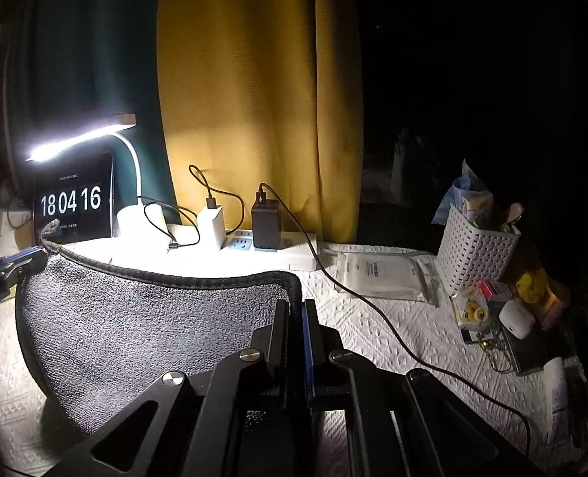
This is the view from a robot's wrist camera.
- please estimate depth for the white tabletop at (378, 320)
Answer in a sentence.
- The camera is 29.4 cm from the white tabletop at (378, 320).
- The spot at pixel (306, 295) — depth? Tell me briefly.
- 33.3 cm.
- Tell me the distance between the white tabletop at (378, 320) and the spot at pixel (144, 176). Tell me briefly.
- approx 46.6 cm
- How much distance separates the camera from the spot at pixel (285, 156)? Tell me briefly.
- Roughly 35.7 cm.
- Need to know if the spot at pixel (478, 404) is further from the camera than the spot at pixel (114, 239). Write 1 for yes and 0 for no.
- 0
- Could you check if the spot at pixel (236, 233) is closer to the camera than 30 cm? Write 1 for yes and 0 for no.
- 0
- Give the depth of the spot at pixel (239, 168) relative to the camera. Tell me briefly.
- About 37.9 cm.
